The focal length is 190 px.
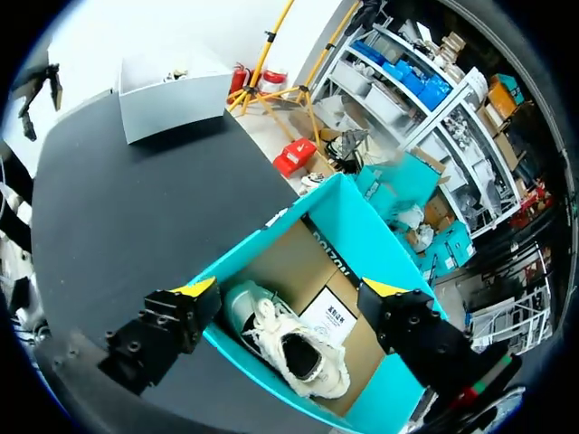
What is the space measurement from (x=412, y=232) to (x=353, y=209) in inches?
59.53

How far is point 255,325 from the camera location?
219mm

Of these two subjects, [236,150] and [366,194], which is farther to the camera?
[366,194]

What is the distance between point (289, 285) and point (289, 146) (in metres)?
1.292

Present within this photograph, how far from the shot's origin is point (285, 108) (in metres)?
2.073

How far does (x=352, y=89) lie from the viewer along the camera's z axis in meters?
1.634

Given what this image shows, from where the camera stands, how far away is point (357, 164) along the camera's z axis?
1.431 meters

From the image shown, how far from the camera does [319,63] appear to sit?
1.411 meters

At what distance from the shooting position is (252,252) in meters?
0.253

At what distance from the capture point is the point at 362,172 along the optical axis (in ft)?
4.102

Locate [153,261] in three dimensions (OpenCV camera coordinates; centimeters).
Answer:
(-23.3, 7.8, 25.5)

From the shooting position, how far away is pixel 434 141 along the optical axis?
130.2 centimetres

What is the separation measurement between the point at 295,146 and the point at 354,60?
1.385 metres

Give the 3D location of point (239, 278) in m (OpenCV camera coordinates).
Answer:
(-0.088, 0.107, 0.305)

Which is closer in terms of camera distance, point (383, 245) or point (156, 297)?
point (156, 297)

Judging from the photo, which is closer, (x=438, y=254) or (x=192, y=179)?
(x=192, y=179)

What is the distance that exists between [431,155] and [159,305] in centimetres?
205.6
